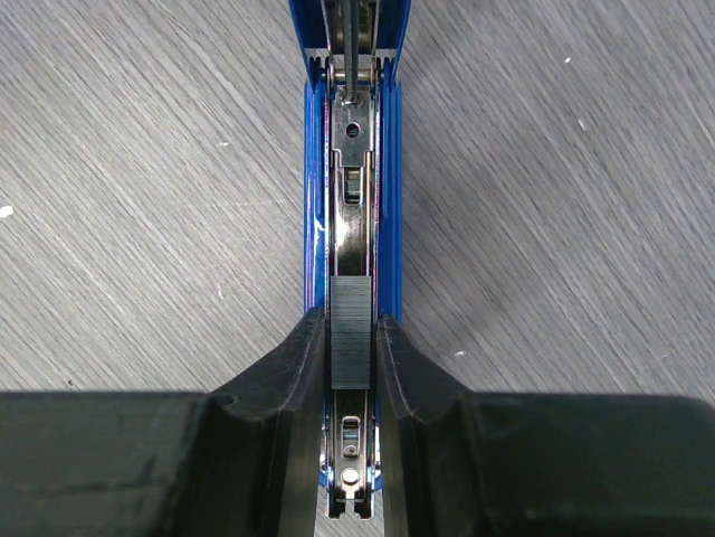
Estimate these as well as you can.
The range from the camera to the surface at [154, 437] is 3.2 centimeters.
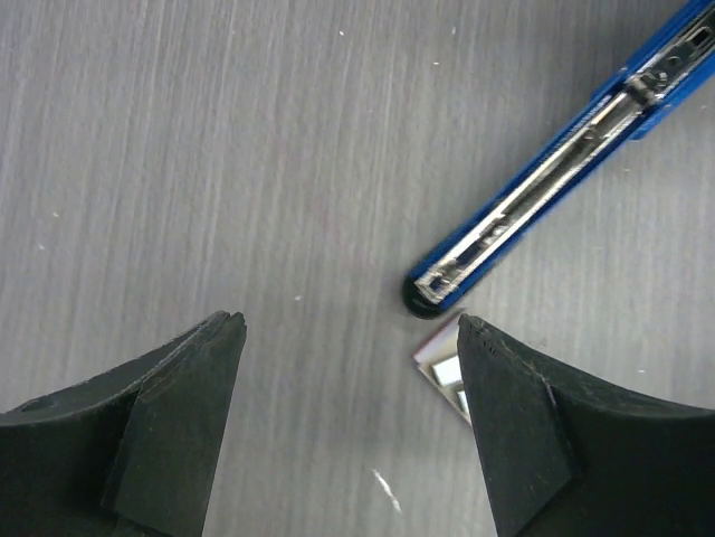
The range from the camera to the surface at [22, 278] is 25.5 centimeters.
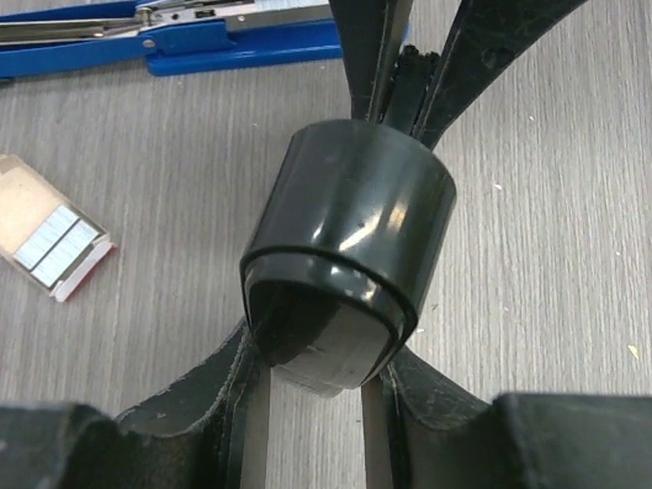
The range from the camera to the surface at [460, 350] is 25.4 centimeters.
